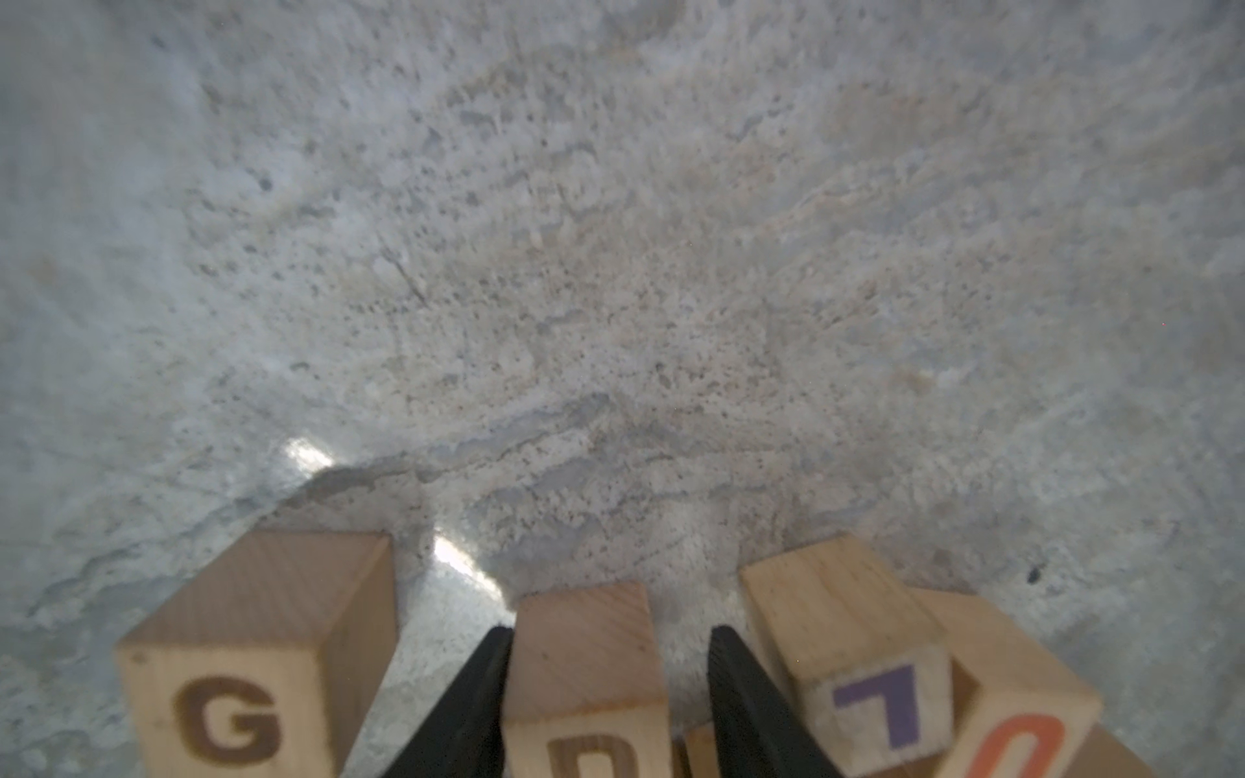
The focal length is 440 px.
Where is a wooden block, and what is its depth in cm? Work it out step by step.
Position in the image: (585, 706)
Edge pixels: (507, 686), (663, 679)
Apparent size = √((663 - 507)² + (686 - 679)²) = 156 px
Physical size ≈ 2.9 cm
Depth = focal length × physical size / apparent size = 440 × 2.9 / 156 = 8.2 cm
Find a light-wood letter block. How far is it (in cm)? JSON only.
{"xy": [858, 641], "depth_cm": 8.0}
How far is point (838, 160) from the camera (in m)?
0.08
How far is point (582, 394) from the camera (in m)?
0.09
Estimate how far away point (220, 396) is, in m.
0.09
